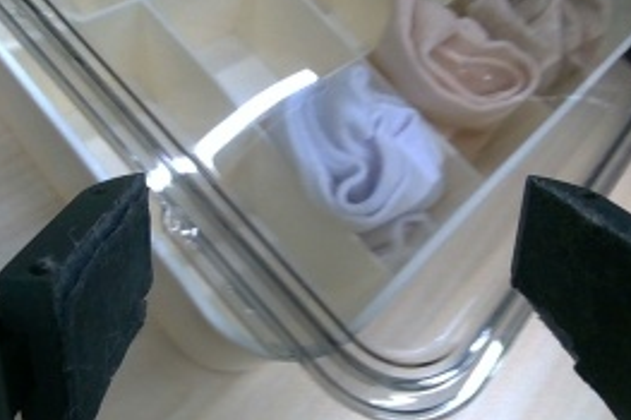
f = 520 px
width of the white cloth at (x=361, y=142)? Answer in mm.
Roughly 54 millimeters
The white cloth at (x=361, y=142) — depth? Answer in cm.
Roughly 15.6 centimeters
